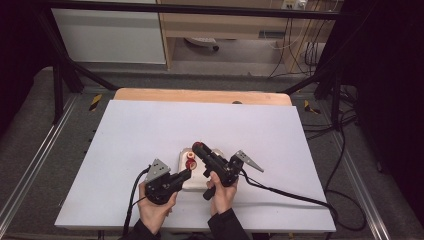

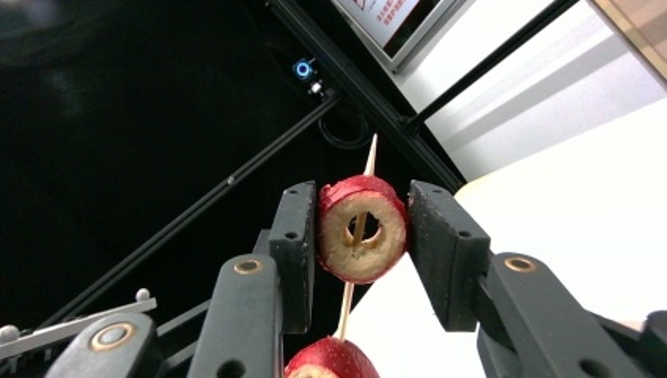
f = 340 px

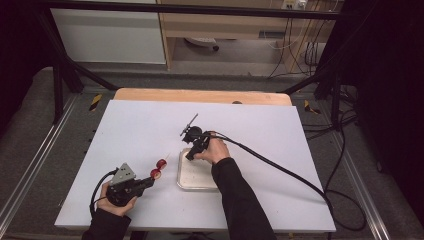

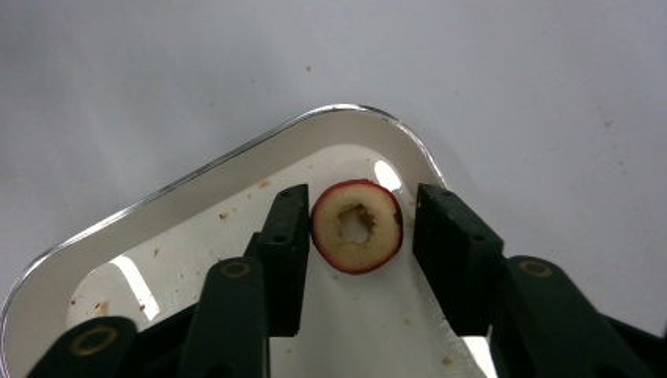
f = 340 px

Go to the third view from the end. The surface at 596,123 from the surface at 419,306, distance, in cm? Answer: 142 centimetres or so.
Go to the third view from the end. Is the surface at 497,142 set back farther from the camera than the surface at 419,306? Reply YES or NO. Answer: YES
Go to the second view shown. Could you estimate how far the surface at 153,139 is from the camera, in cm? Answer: It's about 130 centimetres away.
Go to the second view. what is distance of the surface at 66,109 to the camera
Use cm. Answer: Maybe 120 centimetres.
